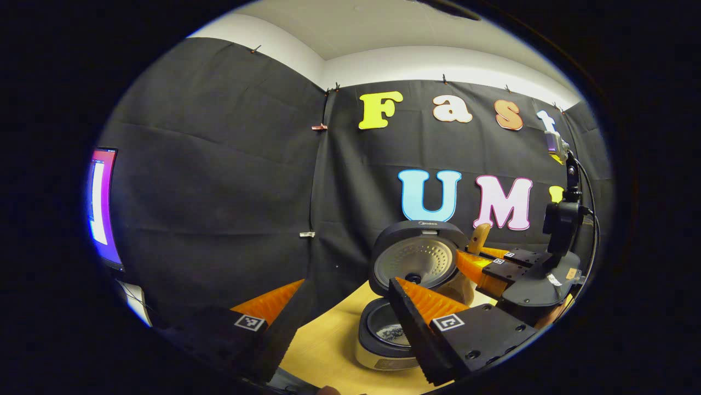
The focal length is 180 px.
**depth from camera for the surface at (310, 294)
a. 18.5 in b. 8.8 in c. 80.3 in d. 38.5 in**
d. 38.5 in

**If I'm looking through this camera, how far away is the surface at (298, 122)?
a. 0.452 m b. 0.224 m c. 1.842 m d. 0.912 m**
d. 0.912 m

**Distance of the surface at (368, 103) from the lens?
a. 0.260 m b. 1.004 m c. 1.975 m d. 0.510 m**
b. 1.004 m

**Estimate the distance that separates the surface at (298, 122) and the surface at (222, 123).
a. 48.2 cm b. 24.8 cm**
a. 48.2 cm

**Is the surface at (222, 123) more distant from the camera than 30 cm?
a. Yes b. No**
a. Yes

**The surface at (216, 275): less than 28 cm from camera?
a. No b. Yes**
a. No

